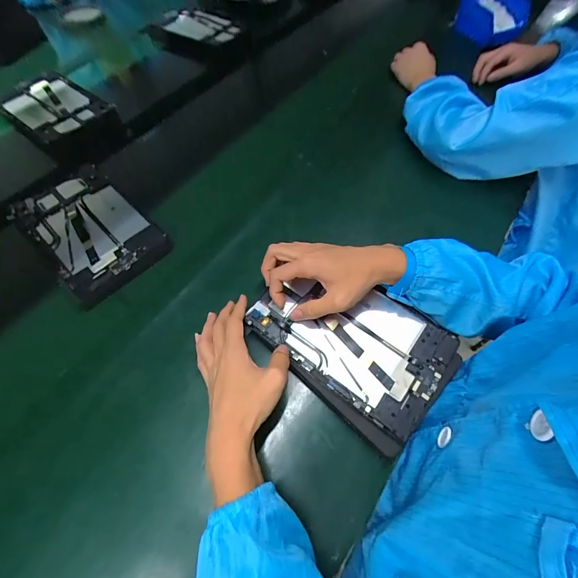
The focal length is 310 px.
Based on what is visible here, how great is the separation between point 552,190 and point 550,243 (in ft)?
0.359

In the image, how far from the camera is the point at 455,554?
0.611 ft

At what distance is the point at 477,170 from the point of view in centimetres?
52.9

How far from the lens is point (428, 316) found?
0.396 meters

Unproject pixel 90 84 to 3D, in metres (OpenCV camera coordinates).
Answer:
(-0.684, -0.705, 1.063)

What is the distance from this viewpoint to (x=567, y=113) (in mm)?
408

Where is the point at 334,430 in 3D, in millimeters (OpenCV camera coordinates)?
(53, 166, 358)

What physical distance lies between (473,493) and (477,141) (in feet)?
1.603

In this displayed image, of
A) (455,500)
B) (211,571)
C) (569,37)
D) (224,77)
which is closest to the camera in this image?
(455,500)

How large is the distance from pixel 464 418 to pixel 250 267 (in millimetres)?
331

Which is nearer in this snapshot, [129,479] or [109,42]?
[129,479]

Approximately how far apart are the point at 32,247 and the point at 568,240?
3.050 feet

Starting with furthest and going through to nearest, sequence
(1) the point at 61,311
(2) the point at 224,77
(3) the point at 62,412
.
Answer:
(2) the point at 224,77 > (1) the point at 61,311 > (3) the point at 62,412

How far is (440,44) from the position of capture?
0.884 metres

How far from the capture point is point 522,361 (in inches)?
11.26

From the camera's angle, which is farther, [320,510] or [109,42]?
[109,42]

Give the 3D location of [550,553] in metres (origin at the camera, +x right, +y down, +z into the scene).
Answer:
(0.121, 0.122, 0.141)

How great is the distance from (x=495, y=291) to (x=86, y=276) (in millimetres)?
540

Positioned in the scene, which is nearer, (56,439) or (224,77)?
(56,439)

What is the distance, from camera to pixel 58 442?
0.348 meters

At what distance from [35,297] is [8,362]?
9.7 centimetres

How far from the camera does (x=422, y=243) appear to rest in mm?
394

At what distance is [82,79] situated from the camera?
1.048 metres
